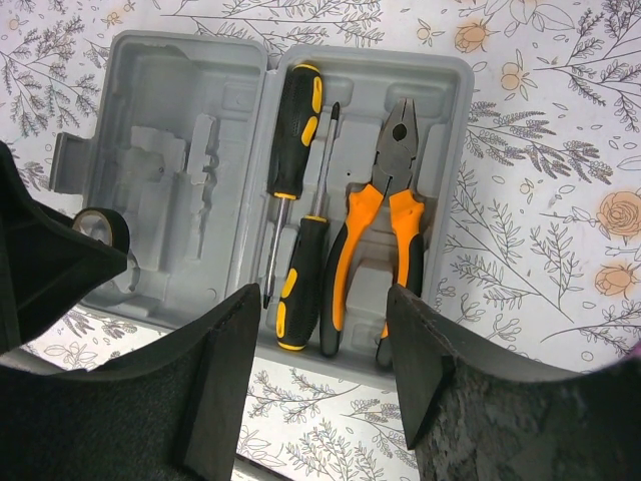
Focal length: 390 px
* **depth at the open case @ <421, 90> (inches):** 10
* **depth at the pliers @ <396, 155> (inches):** 9
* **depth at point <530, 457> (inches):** 2
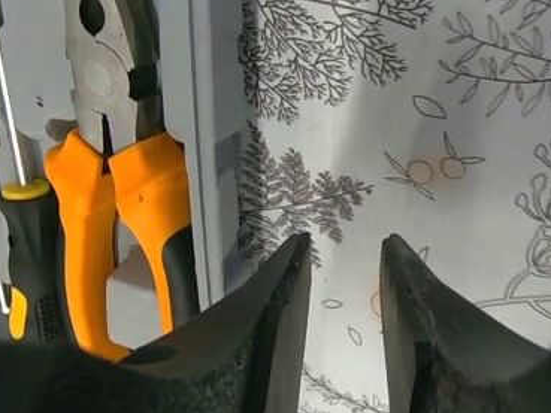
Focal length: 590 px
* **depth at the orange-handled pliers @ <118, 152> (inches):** 7
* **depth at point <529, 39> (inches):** 5
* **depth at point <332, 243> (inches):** 7
